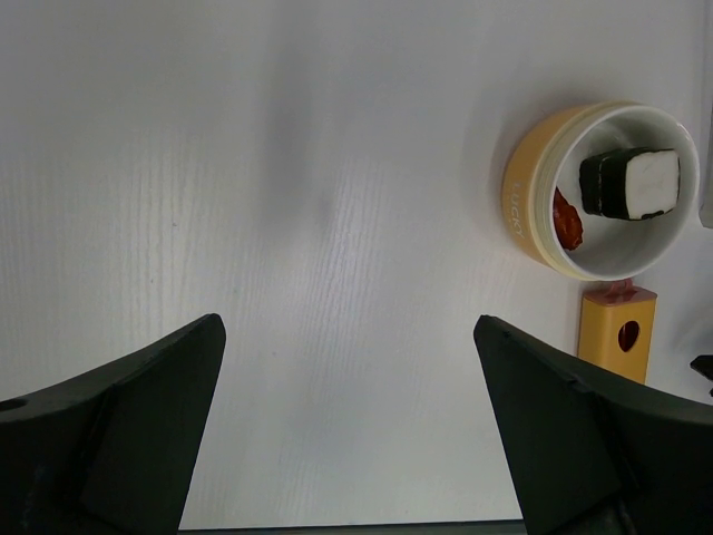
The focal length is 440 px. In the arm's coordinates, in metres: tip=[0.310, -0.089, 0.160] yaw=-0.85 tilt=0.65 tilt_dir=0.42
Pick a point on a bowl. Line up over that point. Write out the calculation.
Bowl: at (617, 250)
Where the gripper would land: (306, 245)
Error right in the picture ~ 0.217 m
Error up in the picture ~ -0.004 m
Picture right, in the arm's axes = (cos(yaw), sin(yaw)) = (cos(-0.85), sin(-0.85)) = (0.660, -0.751)
Picture up, in the arm's axes = (-sin(yaw), cos(yaw)) = (0.751, 0.660)
Move = error right * picture right + error up * picture up = 0.217 * (0.660, -0.751) + (-0.004) * (0.751, 0.660) = (0.140, -0.166) m
Goal = tip + move = (0.310, -0.089) + (0.140, -0.166) = (0.450, -0.255) m
Distance to move = sqrt(0.140**2 + (-0.166)**2) = 0.217 m
Lined up already (within 0.02 m)? 0.217 >= 0.02, so no
